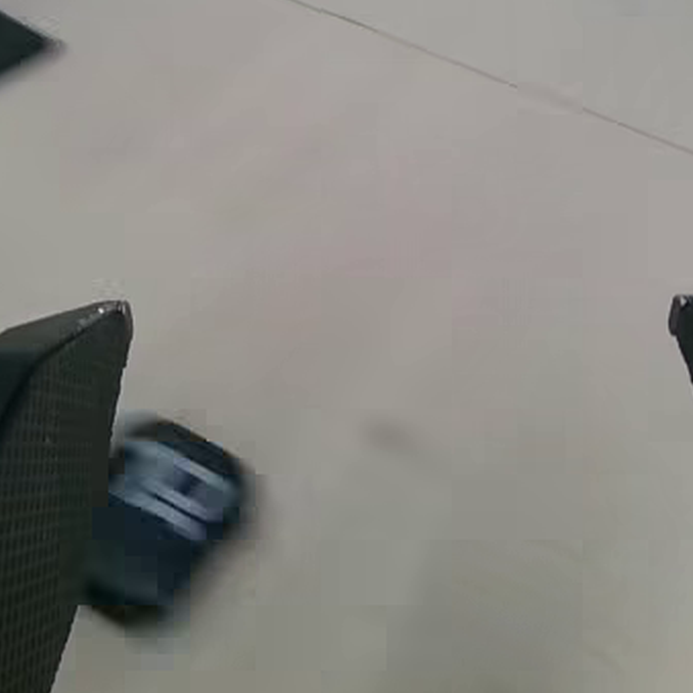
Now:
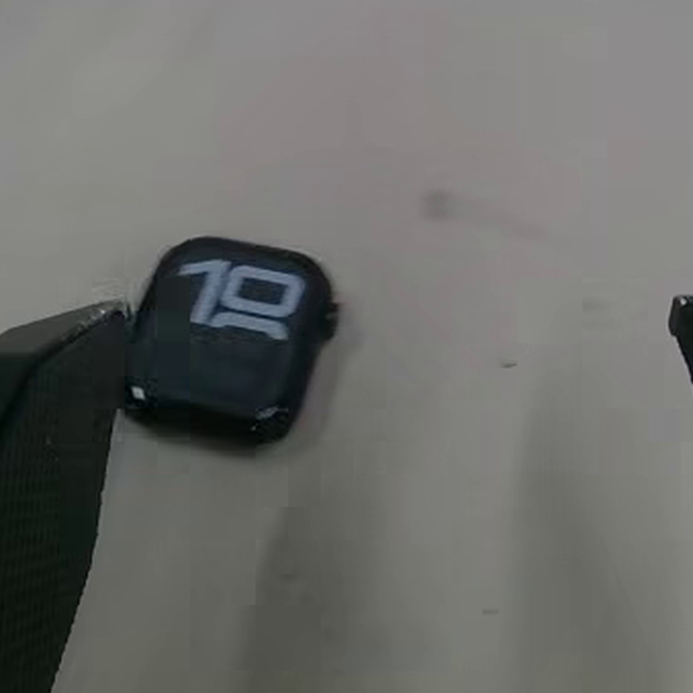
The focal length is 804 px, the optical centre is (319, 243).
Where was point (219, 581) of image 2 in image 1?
out of view
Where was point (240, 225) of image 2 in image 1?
[207, 414]
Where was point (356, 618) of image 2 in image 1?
out of view
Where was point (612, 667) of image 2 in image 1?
out of view
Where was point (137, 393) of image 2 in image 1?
hidden
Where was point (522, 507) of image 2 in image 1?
out of view
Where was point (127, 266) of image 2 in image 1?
hidden
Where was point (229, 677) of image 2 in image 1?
out of view
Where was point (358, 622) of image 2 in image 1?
out of view
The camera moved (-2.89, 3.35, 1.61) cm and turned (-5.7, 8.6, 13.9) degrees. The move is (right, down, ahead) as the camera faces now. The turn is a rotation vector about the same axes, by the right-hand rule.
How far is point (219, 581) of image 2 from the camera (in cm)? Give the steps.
In image 1: out of view, so can't triangulate
Estimated depth ≈ 12.1 cm
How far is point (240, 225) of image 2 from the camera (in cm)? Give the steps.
In image 1: (207, 414)
Lens distortion: small
Without the rotation = (207, 414) rotated by (5.7, -8.6, -13.9) degrees = (121, 373)
Shift in y = 373 − 225 = 148 px
Pixels from centre = 373 − 243 = 130 px
Depth = (focal length × move down − pixels from centre × move ahead) / shift = (804 × 3.35 − 130 × 1.61) / 148 = (2693.4 − 209.3) / 148 = 2484.1 / 148 = 16.8 cm
